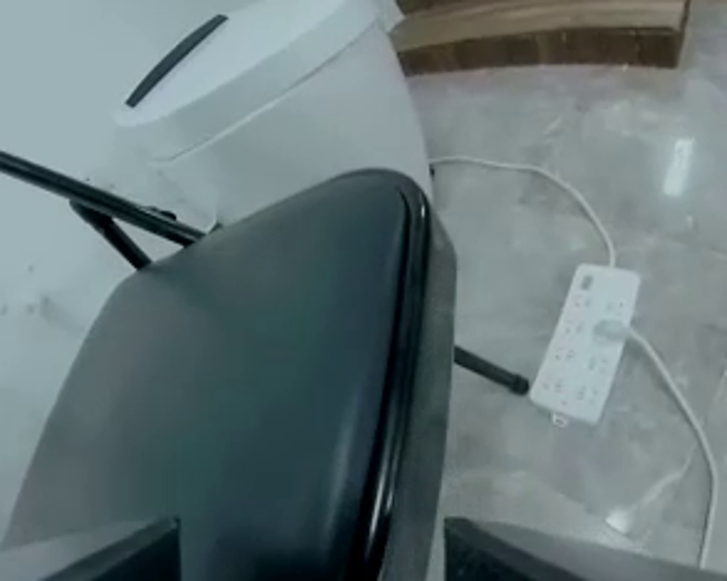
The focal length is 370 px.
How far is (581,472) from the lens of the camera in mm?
406

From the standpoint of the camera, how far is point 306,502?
0.321 ft

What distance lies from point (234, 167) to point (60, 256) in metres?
0.690

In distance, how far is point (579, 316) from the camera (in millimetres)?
508

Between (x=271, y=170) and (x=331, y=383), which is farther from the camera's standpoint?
(x=271, y=170)

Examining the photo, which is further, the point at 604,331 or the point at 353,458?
the point at 604,331

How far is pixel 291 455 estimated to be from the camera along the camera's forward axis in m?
0.107

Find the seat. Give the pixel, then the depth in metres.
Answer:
(246, 460), 0.111 metres

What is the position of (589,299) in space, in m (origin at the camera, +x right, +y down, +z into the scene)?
(0.323, 0.006, 0.515)

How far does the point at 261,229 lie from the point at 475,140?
2.741ft

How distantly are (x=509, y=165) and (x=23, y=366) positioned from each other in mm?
1377

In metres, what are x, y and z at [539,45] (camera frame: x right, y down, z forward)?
(0.474, -0.642, 0.900)

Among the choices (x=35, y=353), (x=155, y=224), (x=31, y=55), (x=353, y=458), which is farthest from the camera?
(x=35, y=353)

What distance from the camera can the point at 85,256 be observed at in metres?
0.894

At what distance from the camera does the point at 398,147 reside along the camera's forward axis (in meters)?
0.599

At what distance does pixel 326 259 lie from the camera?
145mm

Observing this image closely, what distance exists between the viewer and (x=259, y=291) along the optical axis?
0.150 meters

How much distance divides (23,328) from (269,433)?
1.154 m
